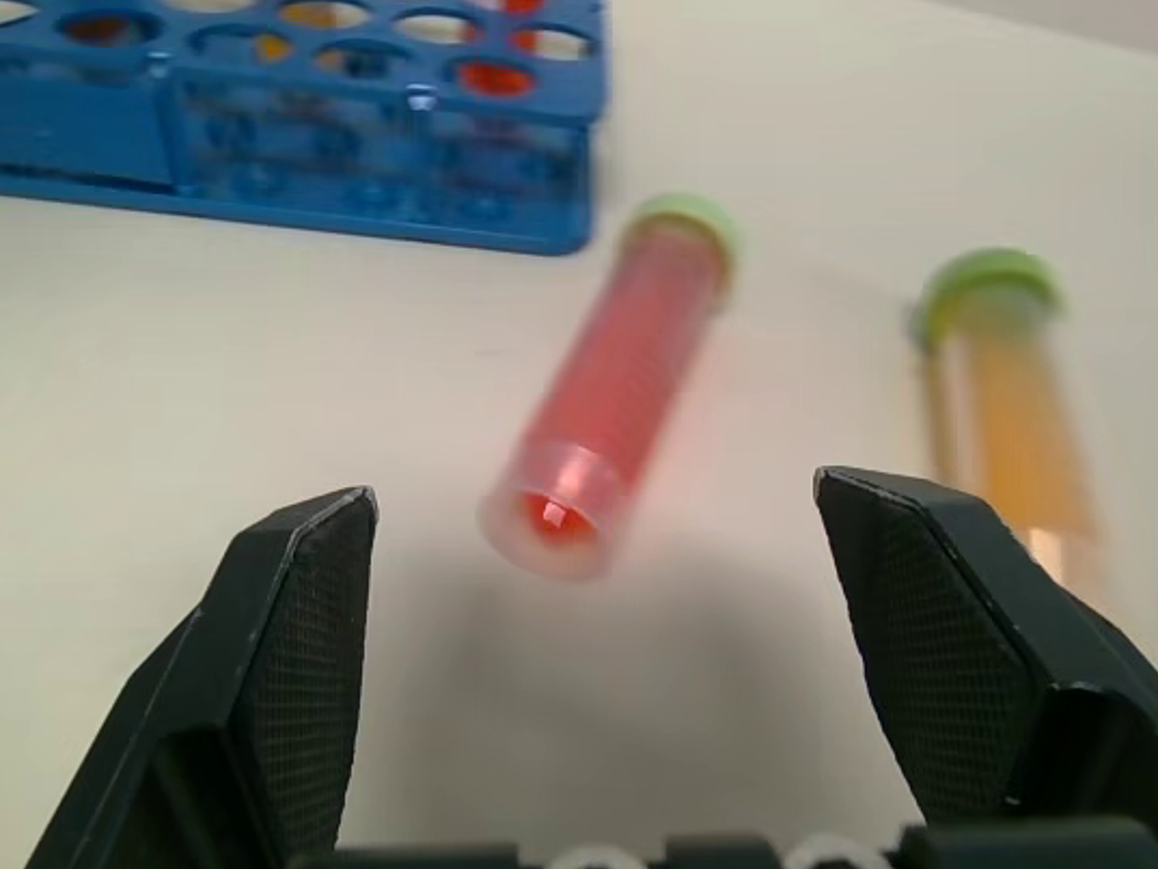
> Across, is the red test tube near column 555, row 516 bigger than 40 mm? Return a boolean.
false
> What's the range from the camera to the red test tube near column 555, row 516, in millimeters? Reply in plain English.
The red test tube near column 555, row 516 sits 181 mm from the camera.
